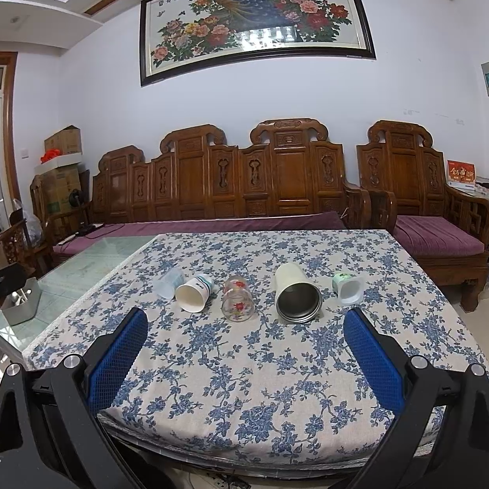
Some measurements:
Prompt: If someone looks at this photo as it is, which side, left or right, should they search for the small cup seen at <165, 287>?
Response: left

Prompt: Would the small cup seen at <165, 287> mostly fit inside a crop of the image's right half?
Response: no

